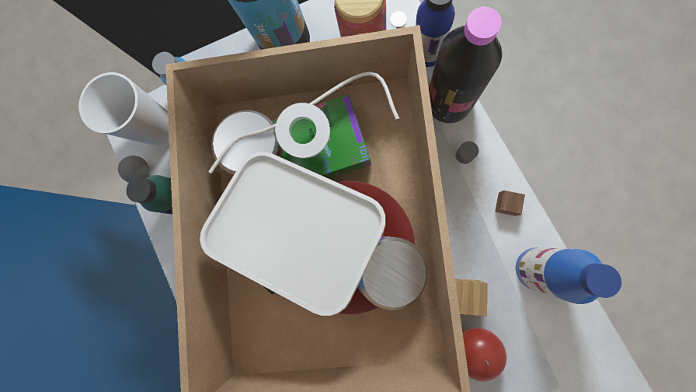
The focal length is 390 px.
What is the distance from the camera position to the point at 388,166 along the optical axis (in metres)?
0.53

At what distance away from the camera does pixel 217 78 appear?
1.598 ft

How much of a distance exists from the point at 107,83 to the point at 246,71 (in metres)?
0.18

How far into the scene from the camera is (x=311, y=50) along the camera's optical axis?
44.5 cm

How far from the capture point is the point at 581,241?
1.27m

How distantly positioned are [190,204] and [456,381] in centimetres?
36.1

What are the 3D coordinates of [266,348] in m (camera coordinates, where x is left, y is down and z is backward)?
(0.110, 0.206, -0.522)

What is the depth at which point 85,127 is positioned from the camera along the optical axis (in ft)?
4.92

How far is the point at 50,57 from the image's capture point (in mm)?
1551

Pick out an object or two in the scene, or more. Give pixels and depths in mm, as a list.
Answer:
- cube (509,203): 491 mm
- can (394,274): 452 mm
- cup (117,105): 522 mm
- bottle (465,65): 386 mm

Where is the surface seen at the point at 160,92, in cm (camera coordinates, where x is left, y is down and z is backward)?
(28.6, -15.8, -58.9)

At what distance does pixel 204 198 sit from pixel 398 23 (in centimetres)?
36.6

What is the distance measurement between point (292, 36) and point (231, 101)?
132mm

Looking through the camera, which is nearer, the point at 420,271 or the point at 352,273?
the point at 352,273

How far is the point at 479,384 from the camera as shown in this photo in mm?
492

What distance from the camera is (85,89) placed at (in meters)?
0.47

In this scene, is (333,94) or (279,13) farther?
(333,94)

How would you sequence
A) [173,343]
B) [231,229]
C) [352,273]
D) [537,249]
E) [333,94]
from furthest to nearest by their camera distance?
[173,343]
[333,94]
[537,249]
[231,229]
[352,273]
